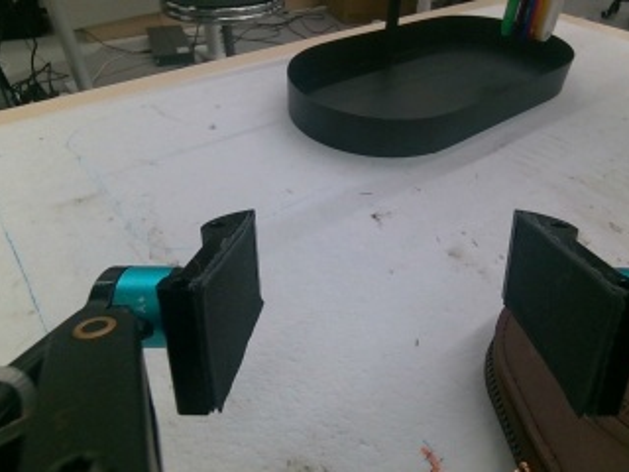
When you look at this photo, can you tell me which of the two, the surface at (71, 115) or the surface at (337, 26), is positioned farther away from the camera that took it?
the surface at (337, 26)
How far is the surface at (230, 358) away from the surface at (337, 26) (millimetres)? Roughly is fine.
Roughly 2692 mm.
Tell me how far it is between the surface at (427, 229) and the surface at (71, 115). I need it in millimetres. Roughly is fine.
It's about 290 mm.
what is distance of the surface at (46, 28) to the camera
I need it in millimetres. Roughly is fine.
About 1978 mm from the camera.
